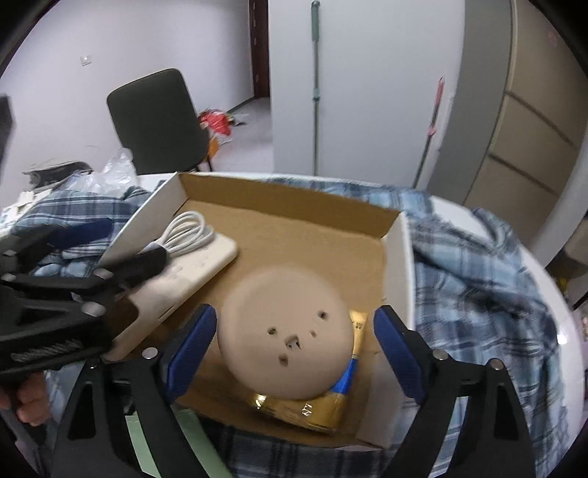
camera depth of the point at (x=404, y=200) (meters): 0.259
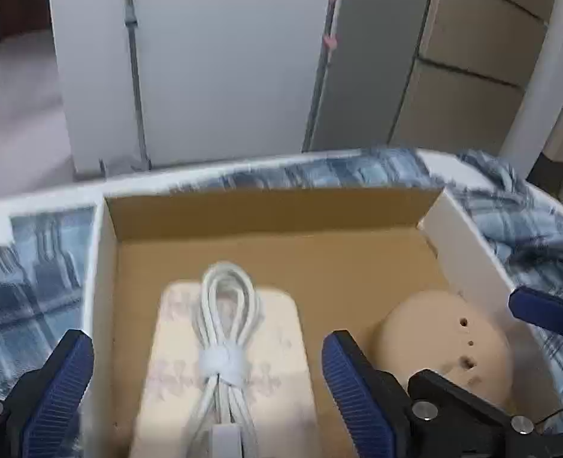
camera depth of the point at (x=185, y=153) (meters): 1.341
